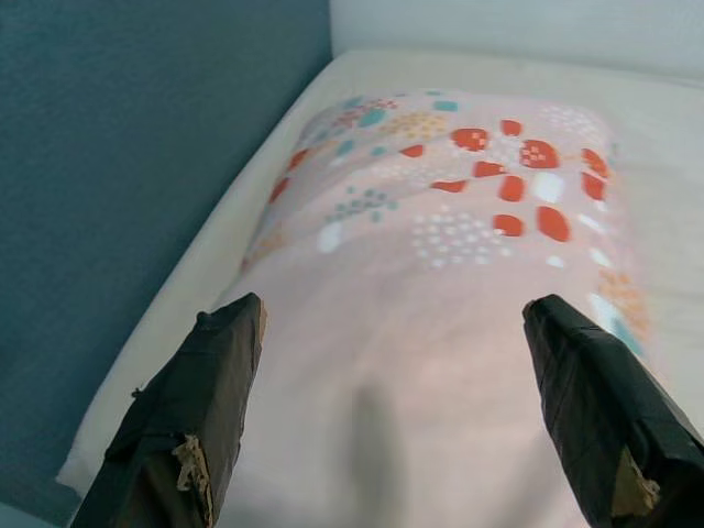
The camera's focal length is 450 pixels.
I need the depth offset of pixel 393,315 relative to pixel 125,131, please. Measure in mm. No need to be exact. -182
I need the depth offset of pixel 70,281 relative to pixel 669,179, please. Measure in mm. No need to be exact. -158
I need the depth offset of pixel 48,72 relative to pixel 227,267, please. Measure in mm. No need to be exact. -157
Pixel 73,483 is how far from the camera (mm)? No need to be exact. 386
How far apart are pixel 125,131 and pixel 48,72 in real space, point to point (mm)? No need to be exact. 86
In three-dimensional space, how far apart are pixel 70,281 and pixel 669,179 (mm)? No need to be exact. 685
